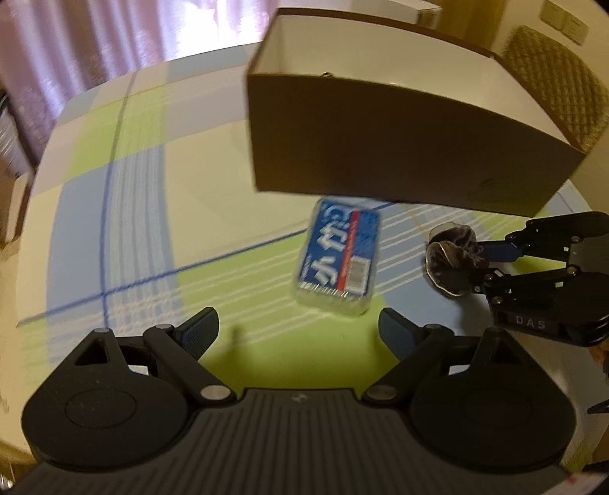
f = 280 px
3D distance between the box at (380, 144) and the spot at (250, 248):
14cm.
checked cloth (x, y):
(126, 213)
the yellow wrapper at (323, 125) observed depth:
Not in view.
